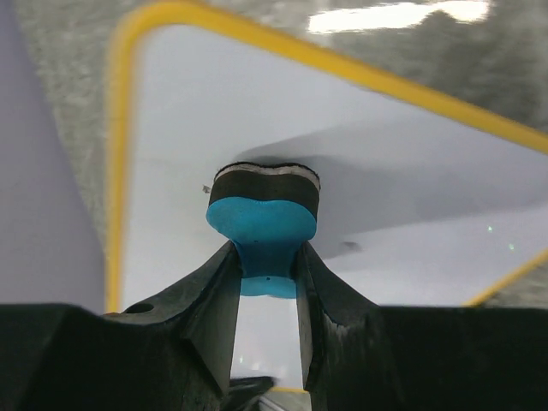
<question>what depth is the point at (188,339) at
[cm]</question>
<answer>6.2</answer>
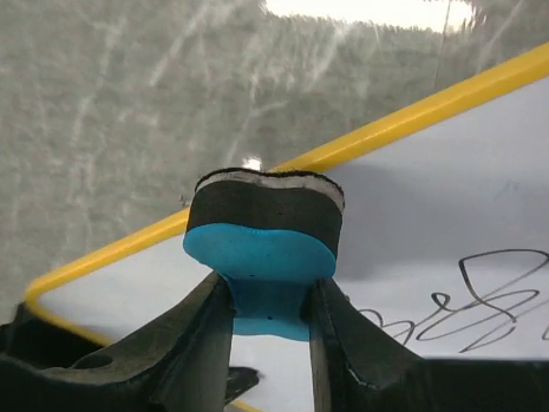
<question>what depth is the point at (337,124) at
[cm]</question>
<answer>28.1</answer>
